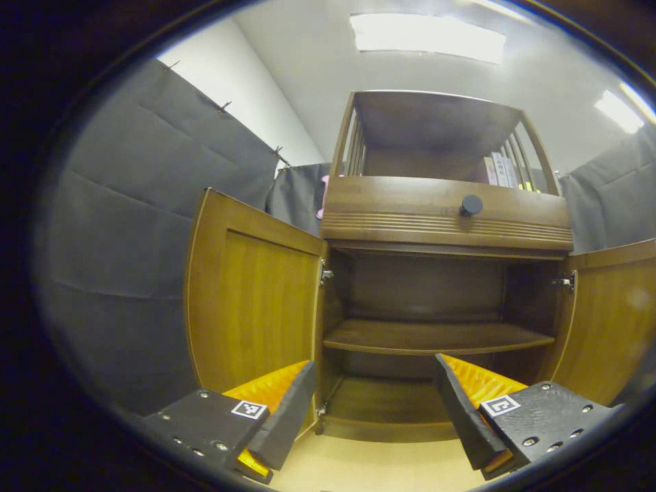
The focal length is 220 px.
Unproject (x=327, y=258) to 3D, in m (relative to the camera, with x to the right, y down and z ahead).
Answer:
(0.000, 0.010, 0.157)

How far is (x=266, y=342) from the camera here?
0.312 feet

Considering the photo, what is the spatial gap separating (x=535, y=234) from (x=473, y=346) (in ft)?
0.349

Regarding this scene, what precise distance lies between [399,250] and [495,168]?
0.162 m

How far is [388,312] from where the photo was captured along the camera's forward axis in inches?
8.95

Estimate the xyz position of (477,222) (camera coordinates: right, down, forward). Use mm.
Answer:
(100, -19, 122)

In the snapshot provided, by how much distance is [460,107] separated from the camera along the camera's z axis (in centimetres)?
15.7

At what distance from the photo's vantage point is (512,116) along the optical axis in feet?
0.436

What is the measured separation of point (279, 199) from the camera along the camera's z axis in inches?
17.65

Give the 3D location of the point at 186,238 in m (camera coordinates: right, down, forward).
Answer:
(-0.224, -0.015, 0.292)

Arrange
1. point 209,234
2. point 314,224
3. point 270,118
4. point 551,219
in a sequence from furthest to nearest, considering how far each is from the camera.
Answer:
point 270,118 > point 314,224 > point 551,219 > point 209,234

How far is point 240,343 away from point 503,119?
1.041 ft

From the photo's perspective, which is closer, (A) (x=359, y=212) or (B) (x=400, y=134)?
(A) (x=359, y=212)

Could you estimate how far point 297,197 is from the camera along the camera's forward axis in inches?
17.42

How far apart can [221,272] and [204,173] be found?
0.332 metres

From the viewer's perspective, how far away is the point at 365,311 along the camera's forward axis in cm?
23.5

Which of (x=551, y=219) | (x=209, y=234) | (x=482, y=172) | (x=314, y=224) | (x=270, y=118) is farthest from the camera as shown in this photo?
(x=270, y=118)

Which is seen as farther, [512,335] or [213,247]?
[512,335]

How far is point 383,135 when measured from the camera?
24.4cm

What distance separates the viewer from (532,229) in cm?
10.6

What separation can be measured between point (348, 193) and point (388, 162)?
0.153 m

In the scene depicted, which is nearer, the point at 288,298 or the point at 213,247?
the point at 213,247

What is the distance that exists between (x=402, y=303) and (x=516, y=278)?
136 millimetres
